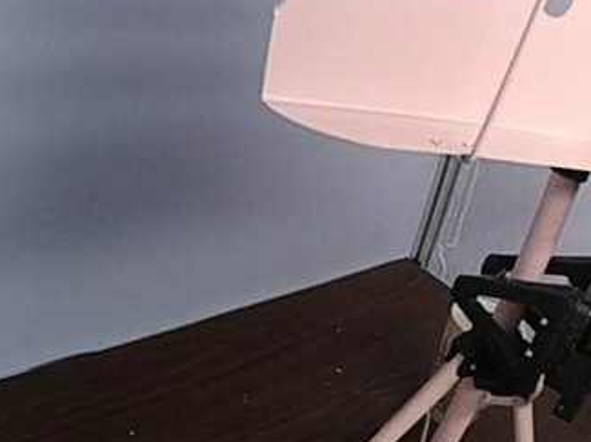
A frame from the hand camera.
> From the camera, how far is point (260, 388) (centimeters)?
Approximately 70.1 cm.
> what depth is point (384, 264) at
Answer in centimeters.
Estimated at 102.9 cm.
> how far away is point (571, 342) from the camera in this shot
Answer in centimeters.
About 31.2 cm.
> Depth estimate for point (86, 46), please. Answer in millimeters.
Estimated at 533 mm.
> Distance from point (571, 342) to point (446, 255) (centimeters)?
Around 77.9 cm.
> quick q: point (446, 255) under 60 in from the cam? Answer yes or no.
Yes.
